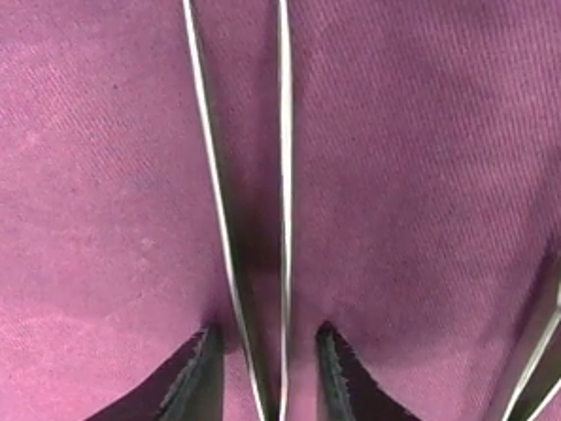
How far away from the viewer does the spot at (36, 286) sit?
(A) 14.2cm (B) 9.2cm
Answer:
(A)
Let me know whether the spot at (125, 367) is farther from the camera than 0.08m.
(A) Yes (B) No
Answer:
(A)
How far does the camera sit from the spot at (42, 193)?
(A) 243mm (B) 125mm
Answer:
(B)
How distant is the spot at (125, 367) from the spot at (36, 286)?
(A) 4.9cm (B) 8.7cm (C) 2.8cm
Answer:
(C)
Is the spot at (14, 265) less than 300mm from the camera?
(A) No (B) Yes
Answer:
(B)
